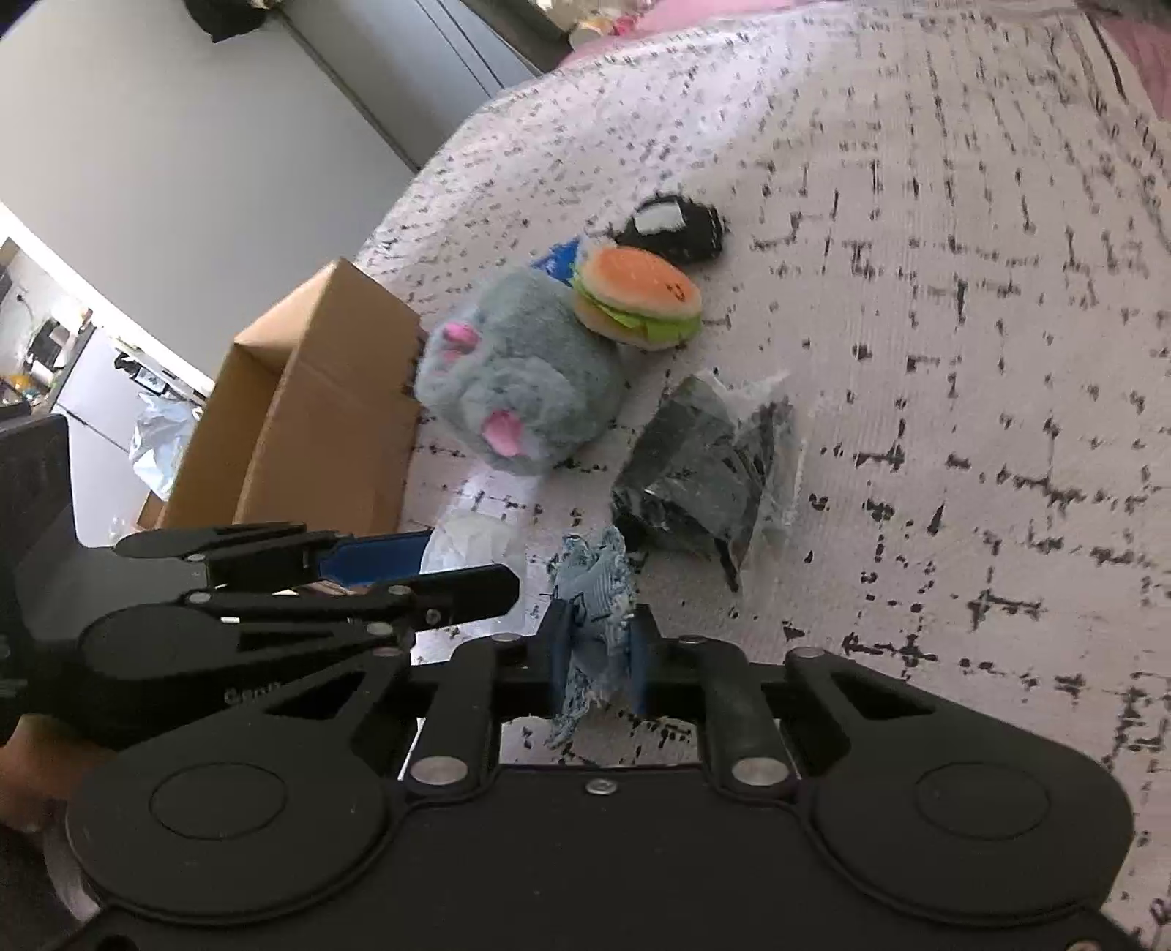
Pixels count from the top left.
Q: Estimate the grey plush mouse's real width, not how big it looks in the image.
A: 6.7 cm
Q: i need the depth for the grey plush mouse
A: 19.9 cm
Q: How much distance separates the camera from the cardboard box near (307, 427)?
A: 25.3 cm
